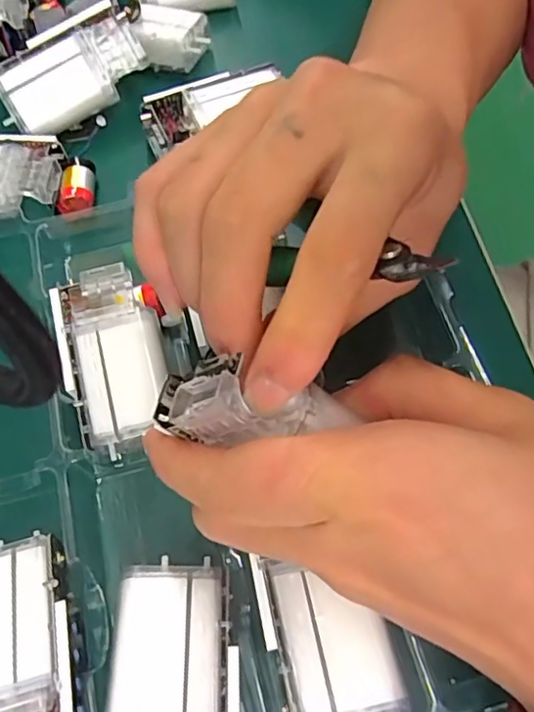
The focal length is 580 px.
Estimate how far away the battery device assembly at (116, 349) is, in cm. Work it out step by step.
Edge pixels: (86, 270), (117, 460)
True size: about 8.5 cm
Apparent size = sqrt((117 - 86)^2 + (460 - 270)^2) = 193 px
Depth = focal length * true size / apparent size = 580 * 8.5 / 193 = 25.5 cm
